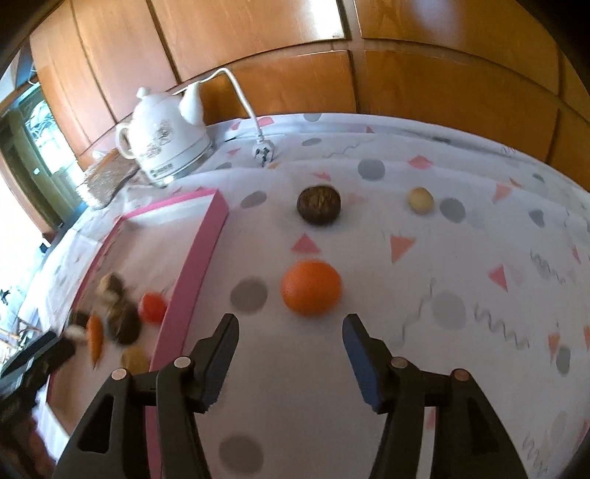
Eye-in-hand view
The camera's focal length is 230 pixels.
* **the orange at (x=312, y=285) physical width (inches):** 1.5
* **farther one between the pink-rimmed tray at (x=160, y=247) and the dark brown fruit at (x=318, y=203):** pink-rimmed tray
* **the dark brown fruit at (x=318, y=203) physical width (inches):** 1.5
* **3D distance between the pink-rimmed tray at (x=160, y=247) and the dark brown fruit at (x=318, y=203) (inches):** 7.3
